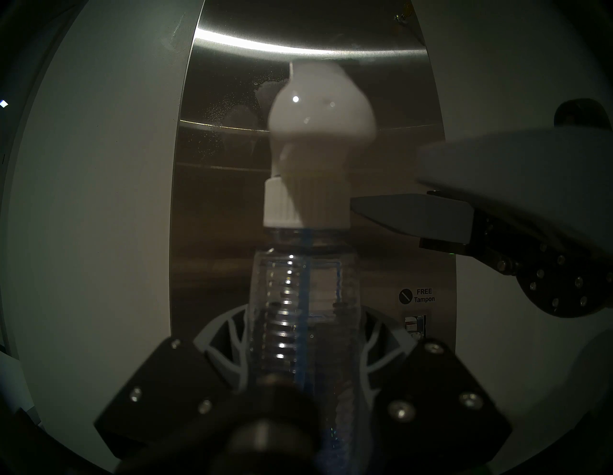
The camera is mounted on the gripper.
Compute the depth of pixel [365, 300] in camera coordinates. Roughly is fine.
Around 23 cm.
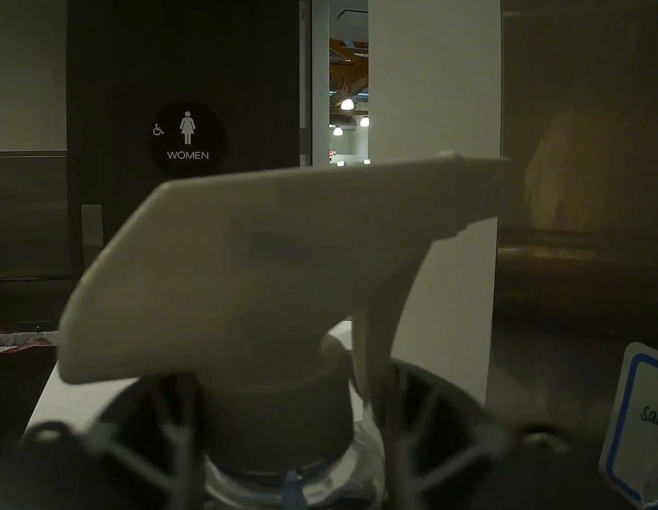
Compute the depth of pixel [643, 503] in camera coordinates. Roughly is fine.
Around 15 cm.
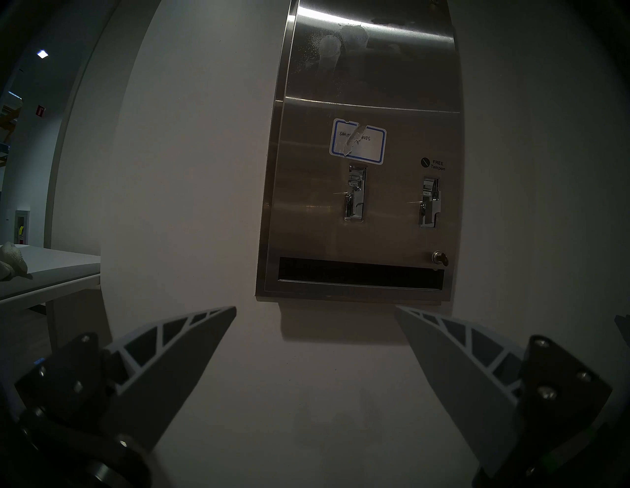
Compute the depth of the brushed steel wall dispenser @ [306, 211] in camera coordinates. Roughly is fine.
Around 35 cm.
